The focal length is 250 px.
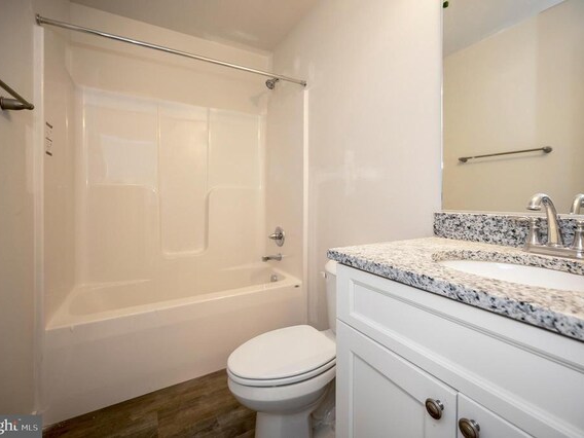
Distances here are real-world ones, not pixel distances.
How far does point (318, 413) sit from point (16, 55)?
2.07 meters

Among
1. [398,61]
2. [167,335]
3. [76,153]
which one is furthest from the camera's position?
[76,153]

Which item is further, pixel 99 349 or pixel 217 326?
pixel 217 326

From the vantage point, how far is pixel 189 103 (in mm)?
2096

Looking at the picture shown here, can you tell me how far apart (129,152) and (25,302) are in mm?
1168

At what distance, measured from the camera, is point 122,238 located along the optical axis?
1921 millimetres

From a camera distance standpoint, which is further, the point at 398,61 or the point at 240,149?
the point at 240,149

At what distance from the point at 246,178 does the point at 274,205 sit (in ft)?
1.22

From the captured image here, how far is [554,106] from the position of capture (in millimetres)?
736

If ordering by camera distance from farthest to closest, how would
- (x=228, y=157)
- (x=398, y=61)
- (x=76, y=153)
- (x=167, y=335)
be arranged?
(x=228, y=157) > (x=76, y=153) > (x=167, y=335) > (x=398, y=61)

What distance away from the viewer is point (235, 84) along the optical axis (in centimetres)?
225

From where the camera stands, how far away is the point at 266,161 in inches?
94.2

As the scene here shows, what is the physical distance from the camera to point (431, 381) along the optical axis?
1.64 feet

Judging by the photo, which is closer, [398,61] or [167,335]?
[398,61]

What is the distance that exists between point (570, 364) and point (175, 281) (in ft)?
7.18

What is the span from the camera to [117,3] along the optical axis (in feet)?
5.62

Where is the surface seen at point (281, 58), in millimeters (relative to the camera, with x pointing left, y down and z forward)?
(85, -1355, 2143)

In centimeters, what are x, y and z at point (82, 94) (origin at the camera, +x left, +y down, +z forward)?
(143, -86, 180)

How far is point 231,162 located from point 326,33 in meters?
1.22

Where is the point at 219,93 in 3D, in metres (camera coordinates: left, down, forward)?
(0.61, -1.08, 2.20)

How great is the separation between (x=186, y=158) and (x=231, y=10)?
1.10 m

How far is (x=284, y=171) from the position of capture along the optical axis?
2.08m

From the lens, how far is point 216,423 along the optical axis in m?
1.22
